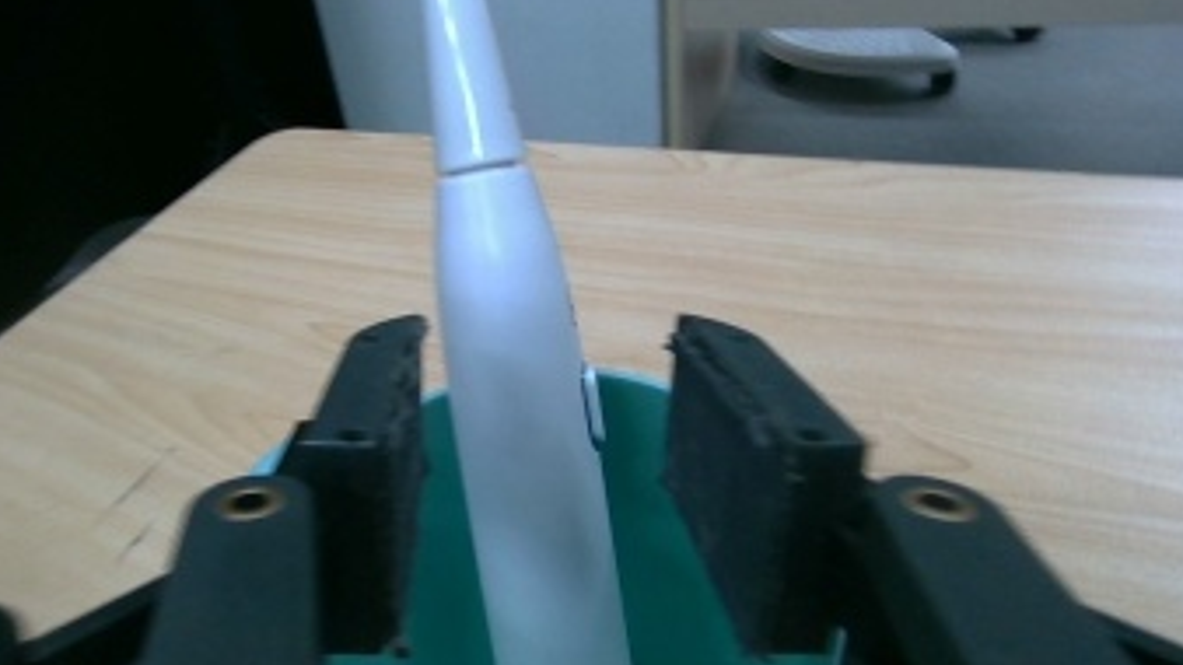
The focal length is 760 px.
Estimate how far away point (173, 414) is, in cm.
30.7
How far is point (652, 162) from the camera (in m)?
0.408
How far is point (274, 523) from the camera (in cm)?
6.5
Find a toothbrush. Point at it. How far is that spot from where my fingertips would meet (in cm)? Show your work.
Where the fingertips would meet: at (545, 372), depth: about 11.2 cm
Toothbrush: at (526, 404), depth: about 12.2 cm
Forward = object depth - fingertip depth = 12.2 - 11.2 = 1.0 cm
Right of the fingertips: about -0.2 cm
Down from the fingertips: about 0.6 cm
Straight-line distance = sqrt(forward^2 + right^2 + down^2) = sqrt(1.0^2 + (-0.2)^2 + 0.6^2) = 1.2 cm
